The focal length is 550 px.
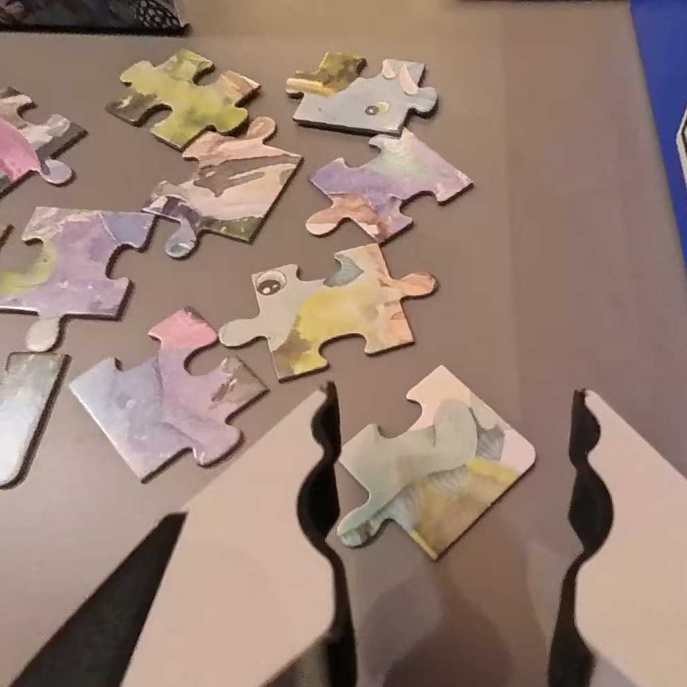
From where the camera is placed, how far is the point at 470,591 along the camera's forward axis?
0.466 ft

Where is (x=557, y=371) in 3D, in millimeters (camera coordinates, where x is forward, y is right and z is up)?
(175, 72, -10)

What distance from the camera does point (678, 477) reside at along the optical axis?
0.09 meters

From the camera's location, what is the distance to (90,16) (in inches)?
11.94

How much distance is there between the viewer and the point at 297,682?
0.206 ft

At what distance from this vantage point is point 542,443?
16.2 cm

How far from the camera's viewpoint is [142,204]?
0.24 m

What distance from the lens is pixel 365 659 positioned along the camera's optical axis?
5.43 inches

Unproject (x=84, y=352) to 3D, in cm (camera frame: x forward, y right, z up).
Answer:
(21.1, -8.3, -0.7)

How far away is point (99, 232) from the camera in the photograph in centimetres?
23.8

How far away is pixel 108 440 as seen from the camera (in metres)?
0.19

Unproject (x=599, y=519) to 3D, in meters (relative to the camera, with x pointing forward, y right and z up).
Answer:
(0.088, 0.046, -0.031)
